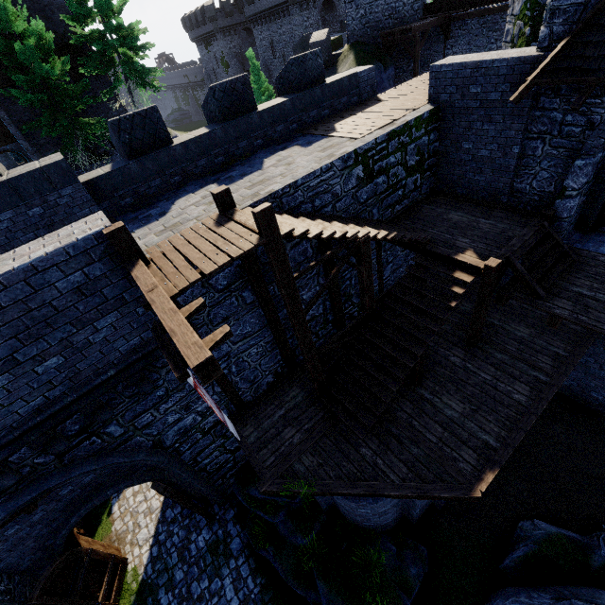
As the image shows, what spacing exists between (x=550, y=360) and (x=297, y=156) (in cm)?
958

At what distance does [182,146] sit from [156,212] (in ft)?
7.48

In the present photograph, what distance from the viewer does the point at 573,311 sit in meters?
7.37

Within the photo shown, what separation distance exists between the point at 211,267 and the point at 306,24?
44483mm

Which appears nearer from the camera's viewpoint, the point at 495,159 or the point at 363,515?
the point at 363,515

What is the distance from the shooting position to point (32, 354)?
520 centimetres

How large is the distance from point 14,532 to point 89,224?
350 inches

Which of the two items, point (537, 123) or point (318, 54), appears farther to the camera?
point (318, 54)

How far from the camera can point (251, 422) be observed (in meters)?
9.59

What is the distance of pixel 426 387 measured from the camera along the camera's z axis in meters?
9.18

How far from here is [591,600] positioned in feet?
22.5

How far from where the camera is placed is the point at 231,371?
29.4 feet

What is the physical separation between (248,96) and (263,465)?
1110 cm

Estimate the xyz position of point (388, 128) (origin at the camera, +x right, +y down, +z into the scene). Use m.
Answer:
(2.51, -5.13, 8.89)

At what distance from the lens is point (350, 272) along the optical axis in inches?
409

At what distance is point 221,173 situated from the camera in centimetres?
915

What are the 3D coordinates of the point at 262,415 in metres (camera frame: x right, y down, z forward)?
(-1.29, 3.61, 9.68)

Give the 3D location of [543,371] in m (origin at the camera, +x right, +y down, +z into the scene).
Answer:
(6.97, 2.01, 8.77)

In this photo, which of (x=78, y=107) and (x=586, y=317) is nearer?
(x=586, y=317)

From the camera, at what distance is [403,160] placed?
955cm

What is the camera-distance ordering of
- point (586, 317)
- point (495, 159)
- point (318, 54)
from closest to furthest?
1. point (586, 317)
2. point (495, 159)
3. point (318, 54)

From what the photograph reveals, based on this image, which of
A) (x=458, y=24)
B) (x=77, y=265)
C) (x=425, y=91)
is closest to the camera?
(x=77, y=265)

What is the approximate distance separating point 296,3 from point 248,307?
41891mm
